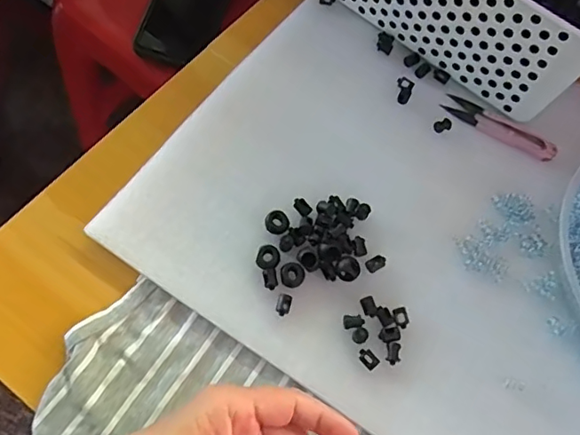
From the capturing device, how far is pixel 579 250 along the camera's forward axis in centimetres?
40.2

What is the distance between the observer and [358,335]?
361 mm

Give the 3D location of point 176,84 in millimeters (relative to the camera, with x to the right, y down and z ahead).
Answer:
(-98, -115, 460)

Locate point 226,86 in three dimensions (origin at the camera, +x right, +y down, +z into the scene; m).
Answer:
(-0.052, -0.109, 0.439)

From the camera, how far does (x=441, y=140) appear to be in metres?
0.439

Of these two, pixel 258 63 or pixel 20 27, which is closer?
pixel 258 63

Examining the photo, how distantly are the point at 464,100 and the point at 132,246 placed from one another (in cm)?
30.8

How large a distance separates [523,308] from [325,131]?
0.660ft

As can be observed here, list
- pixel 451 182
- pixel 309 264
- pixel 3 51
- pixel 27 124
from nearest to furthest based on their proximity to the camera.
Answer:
pixel 309 264 < pixel 451 182 < pixel 3 51 < pixel 27 124

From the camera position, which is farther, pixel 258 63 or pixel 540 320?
pixel 258 63

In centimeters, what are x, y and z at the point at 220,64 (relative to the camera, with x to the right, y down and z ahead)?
(-6.3, -13.9, 48.1)

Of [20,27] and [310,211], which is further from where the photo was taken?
[20,27]

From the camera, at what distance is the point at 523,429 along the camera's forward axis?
14.07 inches

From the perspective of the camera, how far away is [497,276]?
392 mm

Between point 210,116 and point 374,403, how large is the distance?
0.818 ft

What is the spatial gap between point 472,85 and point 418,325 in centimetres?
22.2

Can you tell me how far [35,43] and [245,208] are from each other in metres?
0.657

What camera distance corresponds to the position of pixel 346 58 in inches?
18.21

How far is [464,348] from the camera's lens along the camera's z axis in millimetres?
369

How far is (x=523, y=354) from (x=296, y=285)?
168 millimetres

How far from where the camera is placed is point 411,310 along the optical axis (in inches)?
14.70

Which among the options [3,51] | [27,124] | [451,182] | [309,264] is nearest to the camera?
[309,264]

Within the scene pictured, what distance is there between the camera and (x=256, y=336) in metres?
0.361
